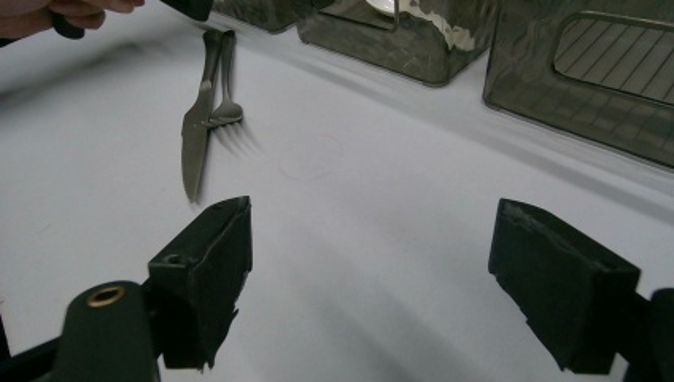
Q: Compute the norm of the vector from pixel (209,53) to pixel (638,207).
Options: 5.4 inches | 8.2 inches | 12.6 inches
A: 12.6 inches
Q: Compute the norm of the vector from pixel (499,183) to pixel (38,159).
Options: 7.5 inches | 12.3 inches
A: 12.3 inches
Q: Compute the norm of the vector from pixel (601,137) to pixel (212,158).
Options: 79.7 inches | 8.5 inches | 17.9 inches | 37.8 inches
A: 8.5 inches
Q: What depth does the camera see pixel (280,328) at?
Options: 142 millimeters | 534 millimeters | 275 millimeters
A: 142 millimeters
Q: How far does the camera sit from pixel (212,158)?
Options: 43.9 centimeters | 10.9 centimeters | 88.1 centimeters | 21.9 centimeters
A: 21.9 centimeters
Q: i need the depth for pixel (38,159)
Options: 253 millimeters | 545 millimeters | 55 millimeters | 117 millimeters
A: 253 millimeters
